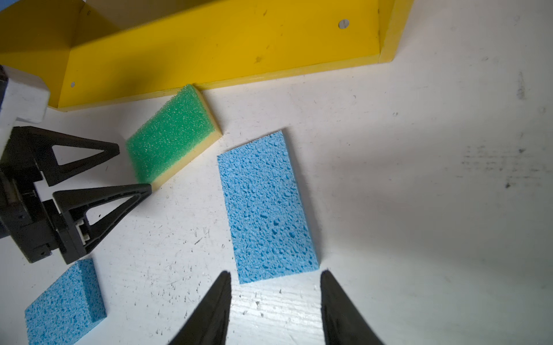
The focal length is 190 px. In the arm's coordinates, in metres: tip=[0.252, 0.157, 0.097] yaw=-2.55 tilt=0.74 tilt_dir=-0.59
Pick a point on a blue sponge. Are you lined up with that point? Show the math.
Blue sponge: pixel (263, 205)
Spot straight below the gripper: (303, 251)
Gap right in the image ~ -0.037 m
Gap up in the image ~ 0.036 m
Image right, in the arm's axes = (cos(yaw), sin(yaw)) = (cos(-2.55), sin(-2.55)) = (-0.830, -0.558)
Image up, in the arm's axes = (-sin(yaw), cos(yaw)) = (0.558, -0.830)
Move = gap right * image right + gap up * image up = -0.037 * (-0.830, -0.558) + 0.036 * (0.558, -0.830) = (0.051, -0.009) m
Target = tip + move = (0.252, 0.157) + (0.051, -0.009) = (0.303, 0.148) m
Distance to move = sqrt(0.051**2 + (-0.009)**2) = 0.052 m
Lined up (within 0.02 m)? 0.052 >= 0.02, so no
